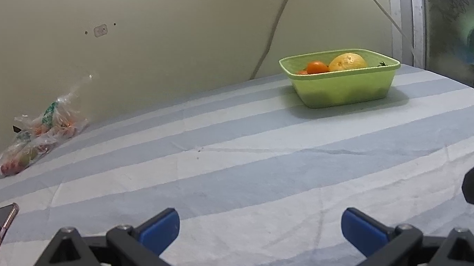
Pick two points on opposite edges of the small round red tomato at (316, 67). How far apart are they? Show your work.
Real span ≈ 3.2 cm
Opposite edges: (306, 67), (328, 67)
Span in the image = 328 - 306 = 22 px
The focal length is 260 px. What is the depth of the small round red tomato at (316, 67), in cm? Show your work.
Distance = focal length · real span / span in the image = 260 · 3.2 / 22 = 37.8 cm
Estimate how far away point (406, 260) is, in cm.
7.3
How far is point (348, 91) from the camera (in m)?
0.34
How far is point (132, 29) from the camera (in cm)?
47.4
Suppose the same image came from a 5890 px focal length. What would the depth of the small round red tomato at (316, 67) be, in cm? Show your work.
Distance = focal length · real span / span in the image = 5890 · 3.2 / 22 = 856.7 cm
